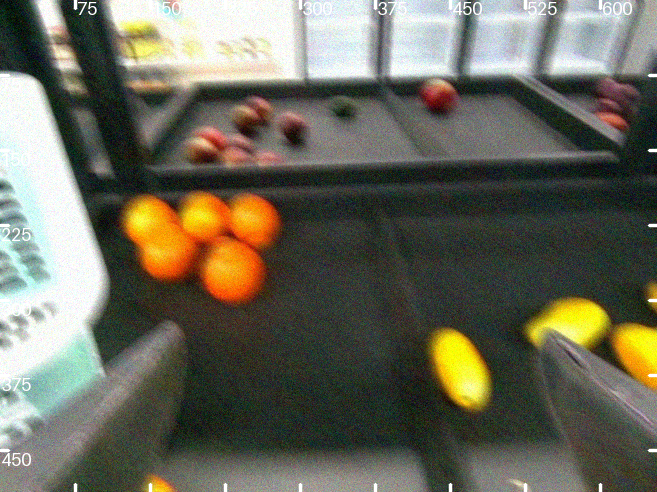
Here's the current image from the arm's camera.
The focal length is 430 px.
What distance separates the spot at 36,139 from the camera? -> 28.2 centimetres
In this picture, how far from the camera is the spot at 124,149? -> 75.1 centimetres
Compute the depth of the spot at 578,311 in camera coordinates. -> 58.2 centimetres
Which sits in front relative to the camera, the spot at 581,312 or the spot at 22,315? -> The spot at 22,315
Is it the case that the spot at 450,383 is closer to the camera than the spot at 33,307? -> No
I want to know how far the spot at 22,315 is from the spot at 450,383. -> 46.2 centimetres
